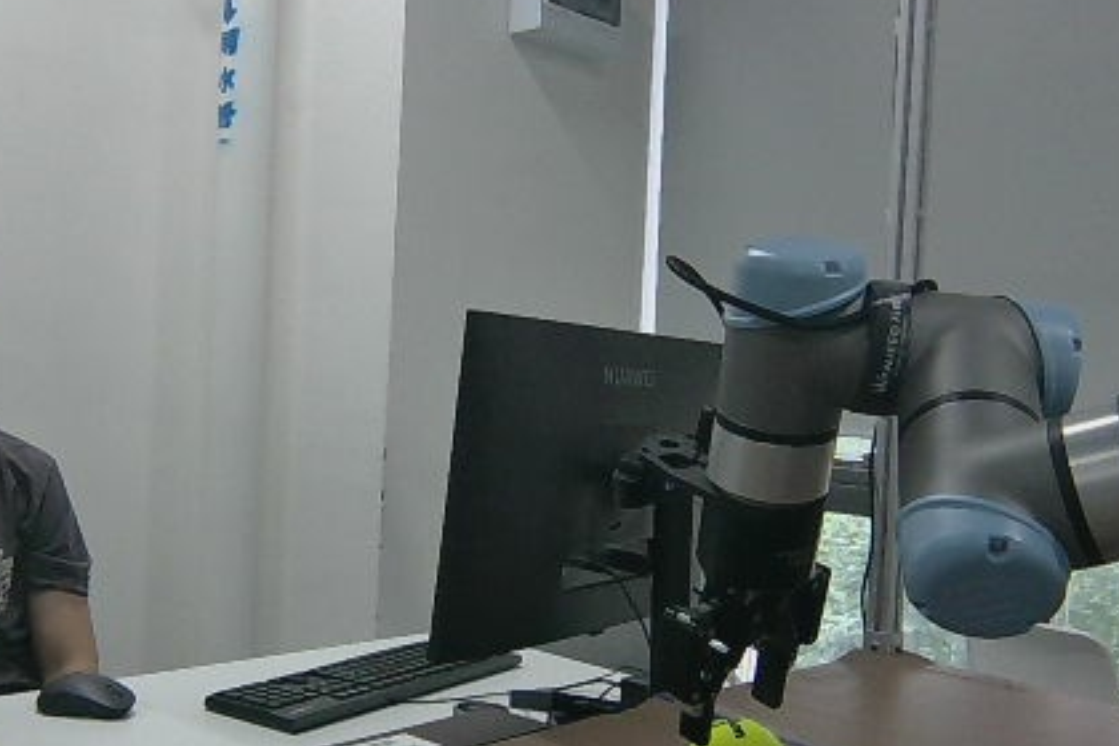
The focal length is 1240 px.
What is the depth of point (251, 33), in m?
2.611
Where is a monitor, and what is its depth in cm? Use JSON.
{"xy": [544, 560], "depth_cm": 120.3}
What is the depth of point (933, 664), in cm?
132.3
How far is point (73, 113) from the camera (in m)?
2.678
